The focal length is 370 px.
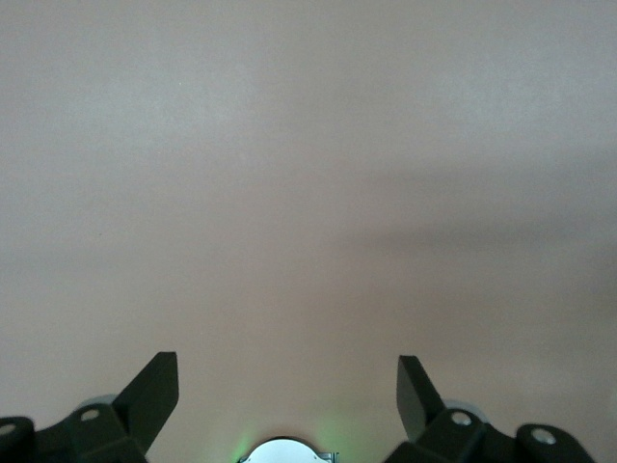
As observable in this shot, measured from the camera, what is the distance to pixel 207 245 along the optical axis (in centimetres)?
60.3

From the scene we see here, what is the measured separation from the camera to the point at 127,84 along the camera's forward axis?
547mm

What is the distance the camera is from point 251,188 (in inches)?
22.99

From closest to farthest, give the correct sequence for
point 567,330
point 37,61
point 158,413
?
point 158,413 → point 37,61 → point 567,330

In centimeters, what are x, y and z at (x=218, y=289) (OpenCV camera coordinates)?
(-15.5, 9.0, 62.1)

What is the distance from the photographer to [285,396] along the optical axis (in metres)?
0.67

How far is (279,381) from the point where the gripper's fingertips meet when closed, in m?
0.54

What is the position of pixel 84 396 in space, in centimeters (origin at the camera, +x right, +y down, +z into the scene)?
(-40.8, 29.0, 66.5)

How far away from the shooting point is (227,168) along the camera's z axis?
57.6 centimetres

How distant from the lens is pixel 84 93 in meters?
0.55

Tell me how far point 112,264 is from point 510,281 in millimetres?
660

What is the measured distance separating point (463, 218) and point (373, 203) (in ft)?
0.48

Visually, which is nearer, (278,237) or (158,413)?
(158,413)

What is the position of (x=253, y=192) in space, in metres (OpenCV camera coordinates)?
(-0.091, -0.068, 0.585)

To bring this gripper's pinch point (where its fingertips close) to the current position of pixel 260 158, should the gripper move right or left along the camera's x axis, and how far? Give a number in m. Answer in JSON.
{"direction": "left", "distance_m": 0.067}

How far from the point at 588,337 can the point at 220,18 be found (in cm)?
78.9

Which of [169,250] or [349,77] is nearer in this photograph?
[349,77]

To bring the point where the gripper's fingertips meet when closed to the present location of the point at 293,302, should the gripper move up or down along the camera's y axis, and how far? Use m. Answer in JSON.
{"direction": "down", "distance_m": 0.049}

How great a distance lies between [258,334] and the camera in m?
0.64

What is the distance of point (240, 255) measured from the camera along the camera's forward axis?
60.8 centimetres

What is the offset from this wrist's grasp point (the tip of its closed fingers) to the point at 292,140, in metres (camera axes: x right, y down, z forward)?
(-0.018, -0.207, 0.403)

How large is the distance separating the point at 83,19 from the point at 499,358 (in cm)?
84.8

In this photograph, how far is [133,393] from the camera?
0.12 m

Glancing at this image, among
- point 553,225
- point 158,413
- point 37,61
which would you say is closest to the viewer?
point 158,413

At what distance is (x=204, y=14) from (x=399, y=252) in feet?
1.50

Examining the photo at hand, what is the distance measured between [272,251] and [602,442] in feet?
2.32

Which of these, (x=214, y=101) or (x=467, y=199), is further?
(x=467, y=199)
